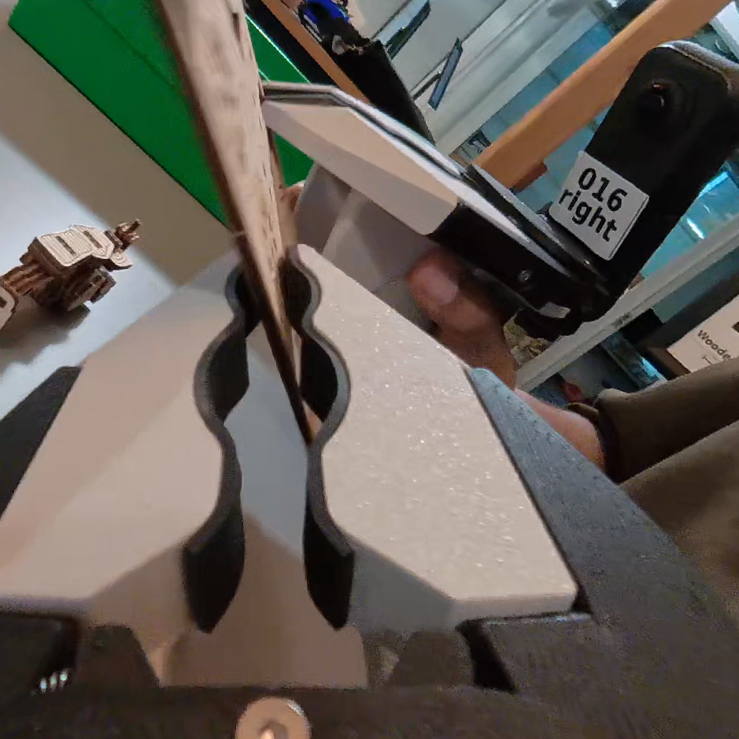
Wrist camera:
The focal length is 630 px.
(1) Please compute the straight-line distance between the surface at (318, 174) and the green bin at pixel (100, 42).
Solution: roughly 0.284 m
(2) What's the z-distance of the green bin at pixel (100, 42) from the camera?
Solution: roughly 0.385 m
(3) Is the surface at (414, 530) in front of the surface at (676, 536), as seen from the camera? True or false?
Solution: true
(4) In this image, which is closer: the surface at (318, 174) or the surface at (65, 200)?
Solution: the surface at (318, 174)
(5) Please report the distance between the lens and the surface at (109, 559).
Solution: roughly 0.067 m
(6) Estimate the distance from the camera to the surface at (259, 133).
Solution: roughly 0.121 m
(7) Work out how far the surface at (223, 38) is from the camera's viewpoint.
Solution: roughly 0.085 m
